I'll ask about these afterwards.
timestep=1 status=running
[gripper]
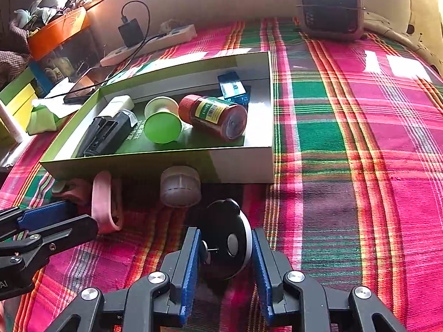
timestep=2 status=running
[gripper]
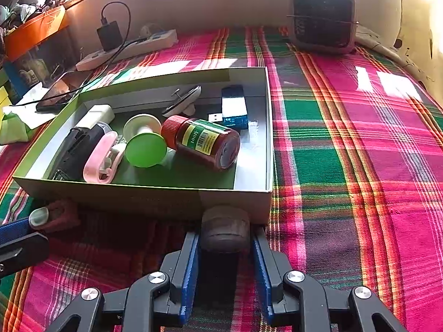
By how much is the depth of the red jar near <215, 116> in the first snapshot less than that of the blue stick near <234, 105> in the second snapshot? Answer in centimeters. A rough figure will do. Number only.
3
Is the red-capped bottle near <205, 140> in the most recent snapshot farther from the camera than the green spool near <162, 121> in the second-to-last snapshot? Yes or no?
No.
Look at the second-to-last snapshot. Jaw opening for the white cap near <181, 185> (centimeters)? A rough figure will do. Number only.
3
